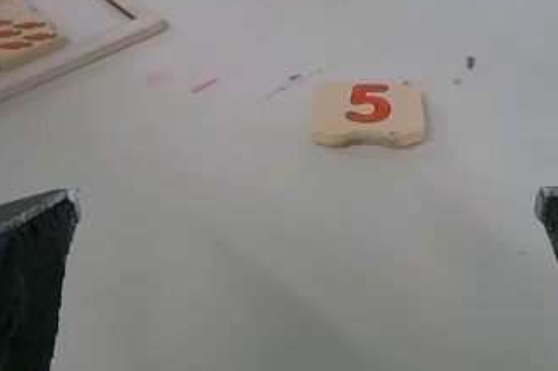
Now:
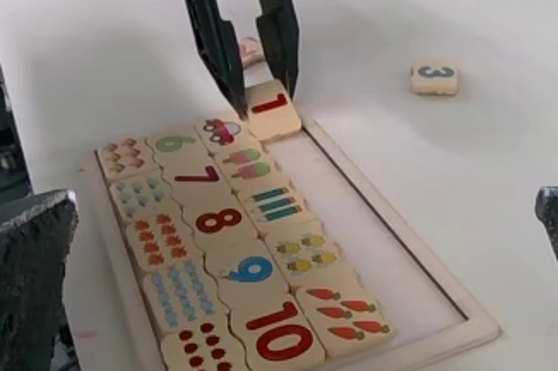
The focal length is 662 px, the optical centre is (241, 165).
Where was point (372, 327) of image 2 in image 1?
[40, 37]
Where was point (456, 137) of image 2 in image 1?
out of view
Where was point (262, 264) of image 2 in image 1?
out of view
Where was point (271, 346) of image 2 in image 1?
out of view
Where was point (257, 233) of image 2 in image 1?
out of view
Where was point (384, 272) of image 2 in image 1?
[60, 2]
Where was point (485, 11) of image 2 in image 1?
out of view
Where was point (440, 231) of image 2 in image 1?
out of view
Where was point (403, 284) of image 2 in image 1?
[78, 7]
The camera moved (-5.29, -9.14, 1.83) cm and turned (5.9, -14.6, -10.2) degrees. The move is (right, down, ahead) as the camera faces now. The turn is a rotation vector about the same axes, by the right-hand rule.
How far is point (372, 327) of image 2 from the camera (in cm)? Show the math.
Same point in image 1: (40, 37)
Lens distortion: small
Corrected for the turn = (40, 37) rotated by (-5.9, 14.6, 10.2) degrees = (234, 93)
Shift in y = 93 - 327 = -234 px
Pixels from centre = 93 - 165 = -72 px
Depth = (focal length × move down - pixels from centre × move ahead) / shift = (662 × (-9.14) - (-72) × 1.83) / (-234) = (-6050.68 - (-131.76)) / (-234) = -5918.92 / (-234) = 25.3 cm
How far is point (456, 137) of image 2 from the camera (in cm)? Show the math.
Same point in image 1: out of view, so can't triangulate
Estimated depth ≈ 35.7 cm
